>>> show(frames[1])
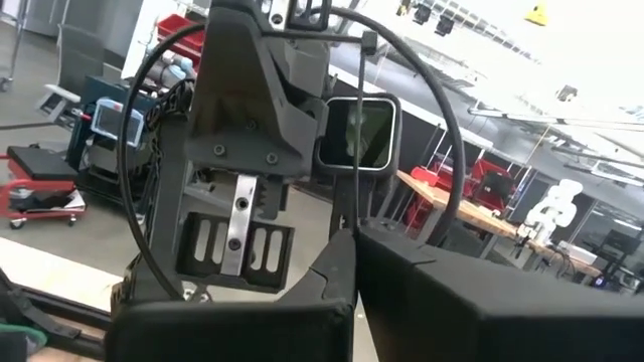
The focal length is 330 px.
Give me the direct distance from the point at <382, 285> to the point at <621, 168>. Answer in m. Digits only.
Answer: 5.83
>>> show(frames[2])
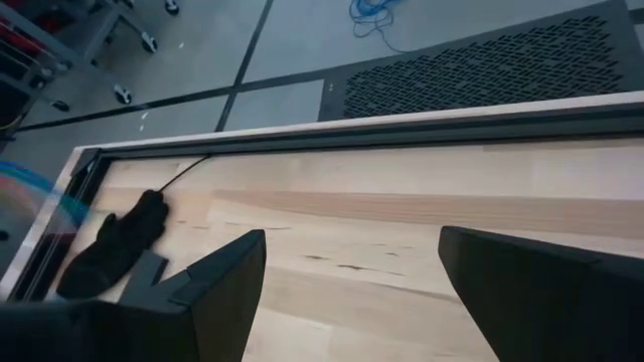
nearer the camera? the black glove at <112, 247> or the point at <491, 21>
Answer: black glove at <112, 247>
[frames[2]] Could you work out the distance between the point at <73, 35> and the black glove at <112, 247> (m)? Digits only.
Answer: 3.09
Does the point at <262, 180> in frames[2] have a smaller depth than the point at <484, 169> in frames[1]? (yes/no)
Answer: Yes
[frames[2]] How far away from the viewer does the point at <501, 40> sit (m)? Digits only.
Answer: 0.65
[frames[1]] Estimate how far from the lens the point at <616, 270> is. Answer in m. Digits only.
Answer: 4.29
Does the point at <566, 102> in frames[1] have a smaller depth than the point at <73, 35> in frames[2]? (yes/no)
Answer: No
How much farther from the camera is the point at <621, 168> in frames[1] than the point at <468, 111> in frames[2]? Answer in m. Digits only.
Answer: 4.02
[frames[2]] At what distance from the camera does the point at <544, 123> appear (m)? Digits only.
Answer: 0.27
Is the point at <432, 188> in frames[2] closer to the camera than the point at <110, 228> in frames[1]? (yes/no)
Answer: Yes
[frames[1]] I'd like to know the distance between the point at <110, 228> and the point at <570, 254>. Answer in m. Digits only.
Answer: 3.66
